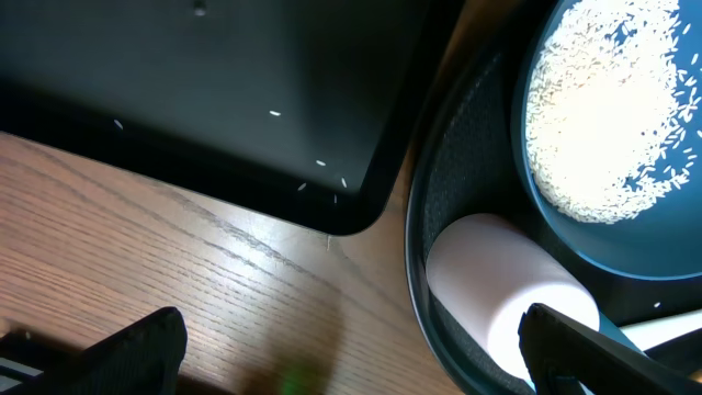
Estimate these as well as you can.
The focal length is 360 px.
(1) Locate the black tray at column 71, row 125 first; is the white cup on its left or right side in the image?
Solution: right
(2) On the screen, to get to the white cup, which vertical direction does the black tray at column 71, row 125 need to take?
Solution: down
